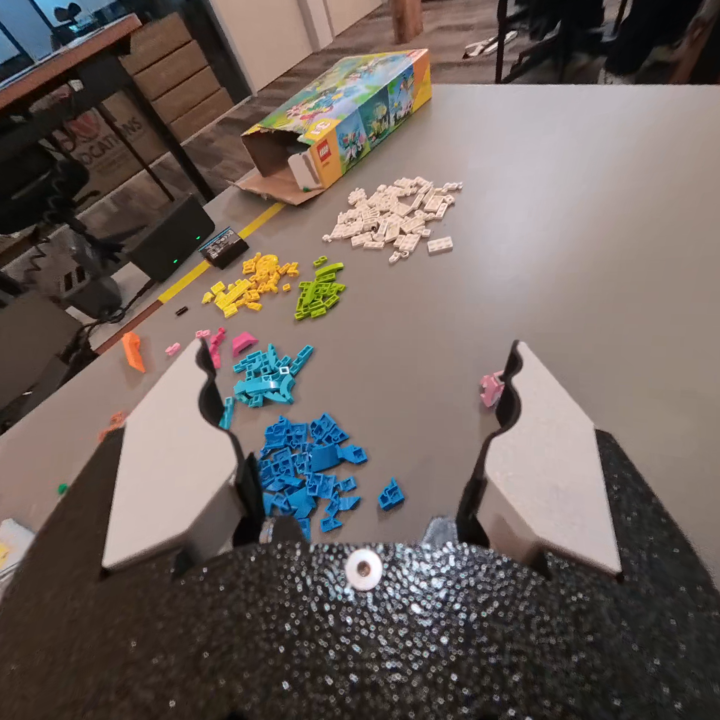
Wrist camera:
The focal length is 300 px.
### I'd like the distance from the camera to the point at (698, 351). Answer in m. Tell me briefly.
The camera is 0.200 m from the point at (698, 351).

### From the point at (414, 18), how far is the point at (354, 270)? Answer in m. Tell me briefly.
roughly 3.672 m

### The point at (593, 115) — depth? Answer in m. Tell me briefly.
Somewhere near 0.359 m.

### For my depth test, please say which of the point at (710, 263) and the point at (166, 426) is the farther object. Tell me briefly.
My answer is the point at (710, 263).

